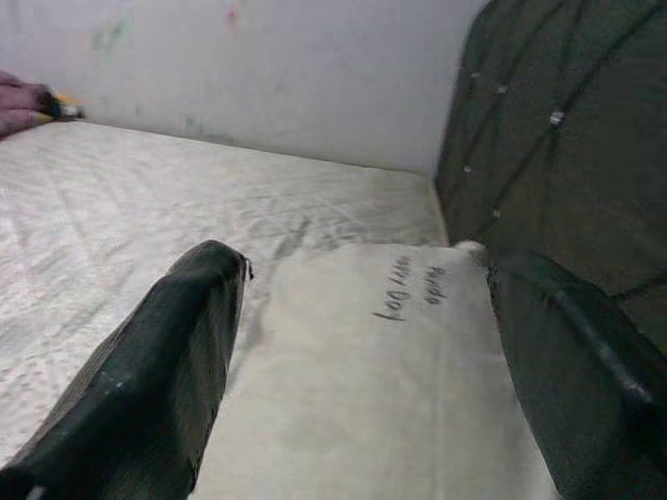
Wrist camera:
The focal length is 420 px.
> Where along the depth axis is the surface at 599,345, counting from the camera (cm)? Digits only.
6.5
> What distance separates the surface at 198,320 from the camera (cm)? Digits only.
6.9
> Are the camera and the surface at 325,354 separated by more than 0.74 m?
No
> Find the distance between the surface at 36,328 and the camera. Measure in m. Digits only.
0.591
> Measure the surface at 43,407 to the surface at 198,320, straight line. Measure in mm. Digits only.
547
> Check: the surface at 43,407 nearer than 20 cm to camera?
No
